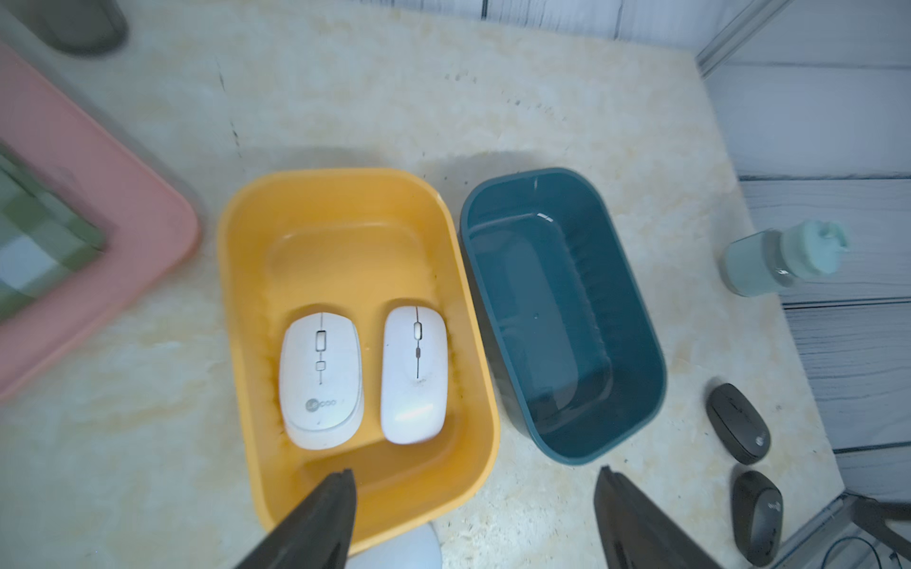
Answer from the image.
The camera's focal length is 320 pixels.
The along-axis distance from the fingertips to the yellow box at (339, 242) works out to 21.1 centimetres.
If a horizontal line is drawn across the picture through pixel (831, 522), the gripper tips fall above it.
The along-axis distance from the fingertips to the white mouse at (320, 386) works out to 12.0 centimetres.
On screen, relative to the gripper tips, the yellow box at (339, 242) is higher.
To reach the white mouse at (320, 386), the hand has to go left.
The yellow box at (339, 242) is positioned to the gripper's left.
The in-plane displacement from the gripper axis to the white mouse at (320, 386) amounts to 10.6 centimetres to the left and 7.2 centimetres down.
